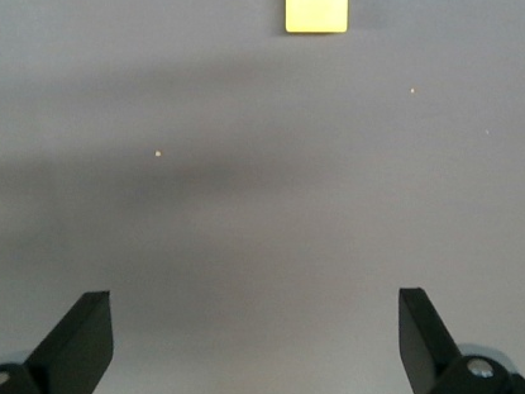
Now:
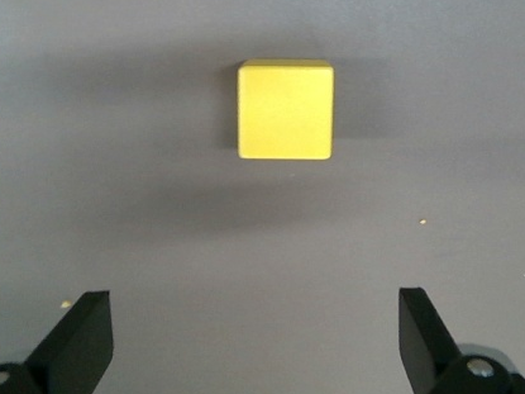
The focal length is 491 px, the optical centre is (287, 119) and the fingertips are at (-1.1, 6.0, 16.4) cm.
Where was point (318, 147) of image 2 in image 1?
[338, 24]
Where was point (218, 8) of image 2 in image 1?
out of view
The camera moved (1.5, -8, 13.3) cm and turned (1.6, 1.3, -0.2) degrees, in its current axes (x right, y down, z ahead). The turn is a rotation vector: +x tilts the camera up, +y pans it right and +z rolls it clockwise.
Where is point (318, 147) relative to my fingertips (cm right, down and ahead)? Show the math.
In image 1: (338, 24)
Lens distortion: small
With the camera's turn undone = (338, 24) rotated by (-1.6, -1.3, 0.2) degrees = (327, 38)
Shift in y = 38 - 147 = -109 px
Pixels from centre = 38 - 119 = -81 px
Depth = (focal length * move down - pixels from centre * move ahead) / shift = (491 * (-8) - (-81) * 13.3) / (-109) = (-3928 - (-1077.3)) / (-109) = -2850.7 / (-109) = 26.2 cm
Right of the camera = (x - centre x) * depth / focal length = (318 - 287) * 26.2 / 491 = 1.7 cm
Down from the camera = (y - centre y) * depth / focal length = (147 - 119) * 26.2 / 491 = 1.5 cm
From the fingertips = (right, down, depth) - fingertips = (1.7, 1.5, 26.2) - (-1.1, 6.0, 16.4) = (2.8, -4.5, 9.8) cm
Between the fingers? no
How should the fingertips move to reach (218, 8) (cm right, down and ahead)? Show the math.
In image 1: out of view, so can't triangulate
Depth ~ 29.1 cm
Right of the camera = (x - centre x) * depth / focal length = (218 - 287) * 29.1 / 491 = -4.1 cm
Down from the camera = (y - centre y) * depth / focal length = (8 - 119) * 29.1 / 491 = -6.6 cm
From the fingertips = (right, down, depth) - fingertips = (-4.1, -6.6, 29.1) - (-1.1, 6.0, 16.4) = (-3.0, -12.6, 12.7) cm
Between the fingers? no
